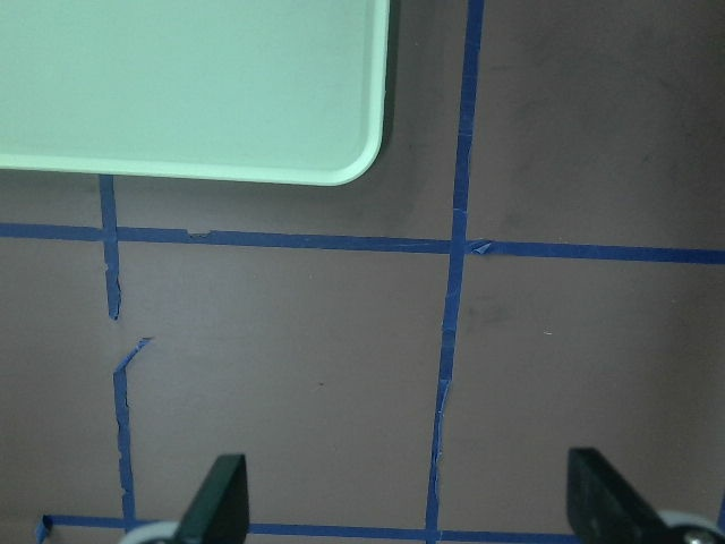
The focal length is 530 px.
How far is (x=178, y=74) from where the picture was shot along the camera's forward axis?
341 millimetres

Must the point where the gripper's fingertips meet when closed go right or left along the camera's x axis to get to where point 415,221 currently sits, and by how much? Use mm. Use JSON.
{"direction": "right", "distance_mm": 23}

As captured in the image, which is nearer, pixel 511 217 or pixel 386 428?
pixel 511 217

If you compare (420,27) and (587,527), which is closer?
(587,527)

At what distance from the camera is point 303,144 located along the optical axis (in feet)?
1.153

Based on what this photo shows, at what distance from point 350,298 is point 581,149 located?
7.43 inches

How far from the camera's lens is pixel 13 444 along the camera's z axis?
0.411 m

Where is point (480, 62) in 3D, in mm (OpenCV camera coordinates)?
(76, -137, 341)

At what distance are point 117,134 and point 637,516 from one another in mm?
357

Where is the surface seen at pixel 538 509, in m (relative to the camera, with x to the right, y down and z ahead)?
(0.142, 0.191, 0.425)

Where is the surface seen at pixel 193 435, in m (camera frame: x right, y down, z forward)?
(-0.133, 0.126, 0.409)

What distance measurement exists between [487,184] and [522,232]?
0.043 meters

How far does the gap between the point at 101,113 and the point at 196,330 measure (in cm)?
16.1

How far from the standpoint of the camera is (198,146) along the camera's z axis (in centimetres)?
35.2

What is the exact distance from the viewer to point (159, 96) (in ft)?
1.130

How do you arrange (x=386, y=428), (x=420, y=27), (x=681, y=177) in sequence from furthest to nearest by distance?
(x=386, y=428) > (x=681, y=177) > (x=420, y=27)

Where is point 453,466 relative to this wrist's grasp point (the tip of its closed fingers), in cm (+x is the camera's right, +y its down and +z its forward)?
(5.9, 9.4, 25.5)

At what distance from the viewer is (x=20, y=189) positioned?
1.185 ft

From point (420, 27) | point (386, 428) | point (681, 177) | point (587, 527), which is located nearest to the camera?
point (587, 527)

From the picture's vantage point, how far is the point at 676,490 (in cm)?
42.0

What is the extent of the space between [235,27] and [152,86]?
0.066 metres

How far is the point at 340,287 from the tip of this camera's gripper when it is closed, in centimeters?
22.5

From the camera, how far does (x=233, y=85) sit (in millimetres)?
343

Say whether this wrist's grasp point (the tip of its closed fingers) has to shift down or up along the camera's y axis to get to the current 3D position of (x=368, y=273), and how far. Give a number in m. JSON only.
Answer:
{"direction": "up", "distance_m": 0.058}

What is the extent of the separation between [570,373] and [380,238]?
177mm

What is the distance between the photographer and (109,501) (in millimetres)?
424
